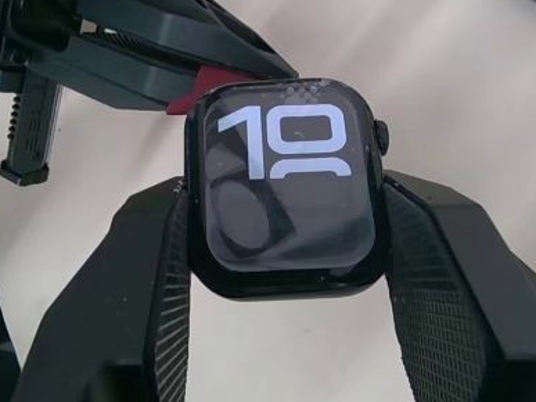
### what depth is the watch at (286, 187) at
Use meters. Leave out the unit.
0.093

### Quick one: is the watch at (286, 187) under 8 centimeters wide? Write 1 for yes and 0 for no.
1

